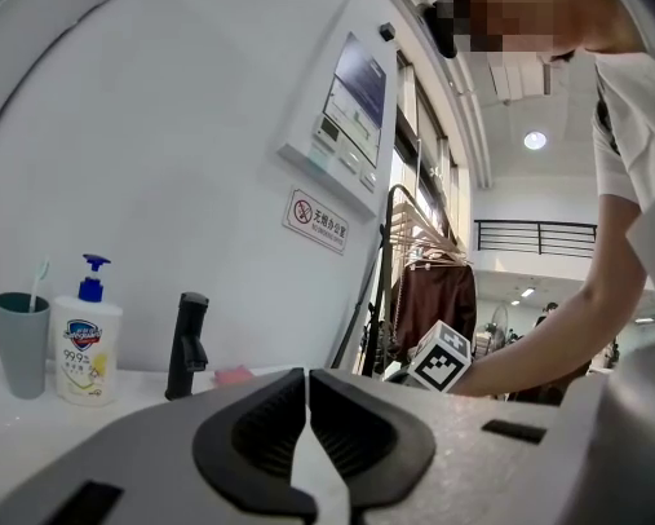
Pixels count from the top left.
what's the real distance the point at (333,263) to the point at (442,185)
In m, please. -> 2.758m
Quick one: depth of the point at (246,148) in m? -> 0.398m
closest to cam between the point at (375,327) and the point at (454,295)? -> The point at (375,327)
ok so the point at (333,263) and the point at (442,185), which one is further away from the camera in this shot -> The point at (442,185)
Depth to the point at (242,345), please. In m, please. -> 0.403m
